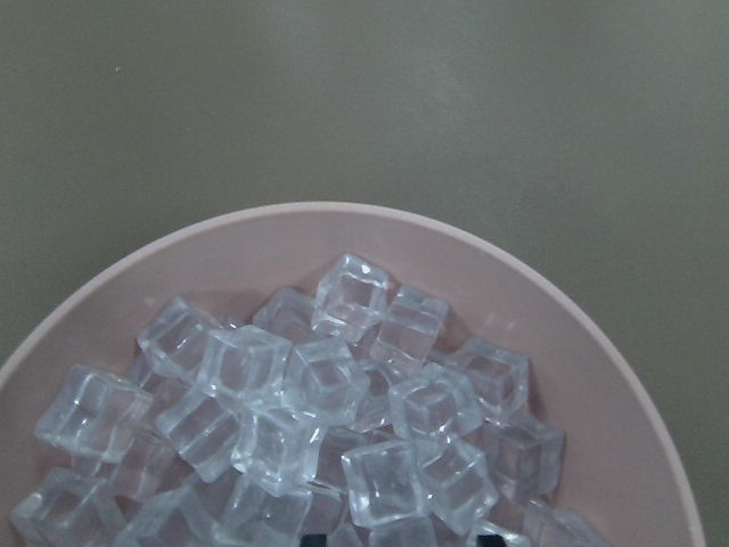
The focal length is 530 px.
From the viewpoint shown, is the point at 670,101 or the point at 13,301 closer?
the point at 13,301

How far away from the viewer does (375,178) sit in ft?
0.950

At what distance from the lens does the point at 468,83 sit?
1.040ft

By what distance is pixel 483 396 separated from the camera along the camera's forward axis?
0.603 feet

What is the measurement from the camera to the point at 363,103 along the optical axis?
307 mm

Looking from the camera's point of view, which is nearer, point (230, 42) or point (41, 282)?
point (41, 282)

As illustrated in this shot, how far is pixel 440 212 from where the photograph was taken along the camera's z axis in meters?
0.284

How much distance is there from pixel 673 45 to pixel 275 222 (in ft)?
1.028

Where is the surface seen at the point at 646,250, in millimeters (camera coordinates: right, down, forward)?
(151, -14, 284)

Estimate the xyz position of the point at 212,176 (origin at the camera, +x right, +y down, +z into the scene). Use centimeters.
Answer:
(-8.2, -5.4, 28.4)

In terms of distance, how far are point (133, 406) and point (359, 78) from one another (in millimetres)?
225

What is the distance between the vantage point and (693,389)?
0.846ft

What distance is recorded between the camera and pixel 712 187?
0.302 metres

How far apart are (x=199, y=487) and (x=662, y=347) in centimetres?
22.5

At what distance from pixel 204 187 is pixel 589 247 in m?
0.207

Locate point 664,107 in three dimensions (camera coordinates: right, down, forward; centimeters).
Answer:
(18.2, -10.2, 32.0)

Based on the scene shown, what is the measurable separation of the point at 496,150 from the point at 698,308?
5.30 inches

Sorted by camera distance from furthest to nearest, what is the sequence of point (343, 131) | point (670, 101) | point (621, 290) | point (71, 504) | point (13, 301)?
point (670, 101)
point (343, 131)
point (621, 290)
point (13, 301)
point (71, 504)

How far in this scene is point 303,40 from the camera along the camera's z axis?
321 millimetres

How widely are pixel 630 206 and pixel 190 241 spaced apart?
0.790 ft

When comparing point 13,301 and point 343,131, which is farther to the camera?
point 343,131

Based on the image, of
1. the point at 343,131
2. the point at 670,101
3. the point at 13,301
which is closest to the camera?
the point at 13,301

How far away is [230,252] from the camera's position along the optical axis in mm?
176
